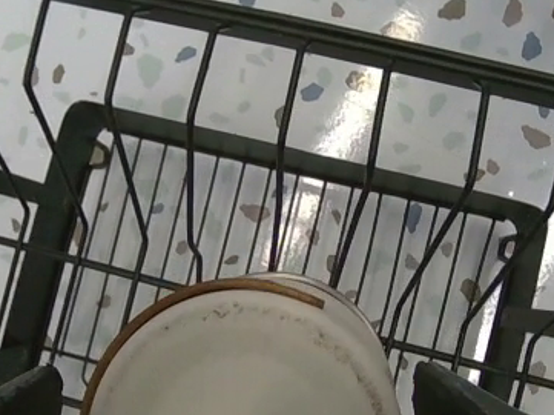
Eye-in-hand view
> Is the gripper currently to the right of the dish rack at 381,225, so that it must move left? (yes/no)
no
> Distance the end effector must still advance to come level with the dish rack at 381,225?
Approximately 0.206m.
